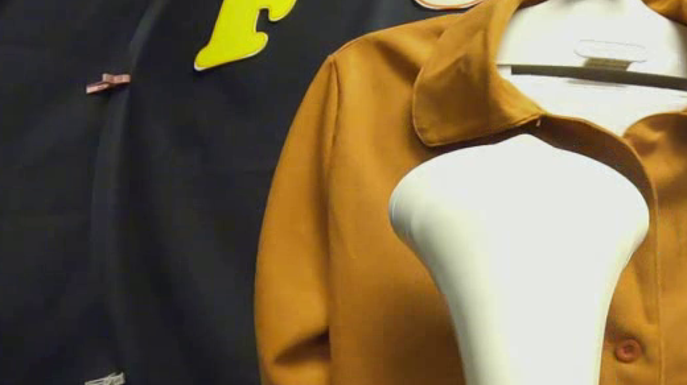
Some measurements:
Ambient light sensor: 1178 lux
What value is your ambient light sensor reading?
My ambient light sensor reads 1178 lux.
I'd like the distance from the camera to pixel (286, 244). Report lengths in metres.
0.268 m.
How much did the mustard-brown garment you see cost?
Can't tell from the photo.
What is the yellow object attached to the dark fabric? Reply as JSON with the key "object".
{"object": "letter-shaped decoration"}
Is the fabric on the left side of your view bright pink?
No, the fabric on the left is black or very dark.
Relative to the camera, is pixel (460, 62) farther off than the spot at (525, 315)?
Yep.
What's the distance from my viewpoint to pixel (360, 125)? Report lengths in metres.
0.263 m.
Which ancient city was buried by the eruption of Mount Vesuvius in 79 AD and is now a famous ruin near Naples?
Pompeii was buried by the eruption of Mount Vesuvius in 79 AD.
